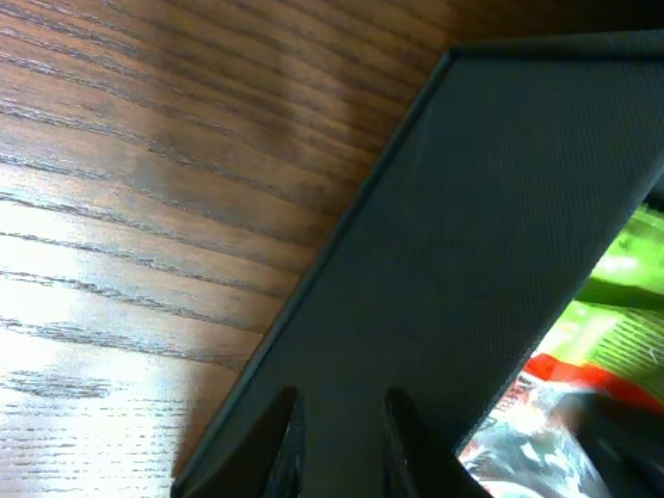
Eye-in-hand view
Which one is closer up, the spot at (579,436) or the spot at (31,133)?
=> The spot at (31,133).
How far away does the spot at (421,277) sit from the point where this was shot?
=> 0.113 meters.
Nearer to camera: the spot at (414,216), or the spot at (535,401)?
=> The spot at (414,216).
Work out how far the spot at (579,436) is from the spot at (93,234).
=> 0.168 meters.
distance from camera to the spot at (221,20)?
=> 0.117 meters.
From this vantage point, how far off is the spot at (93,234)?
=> 0.125 meters.
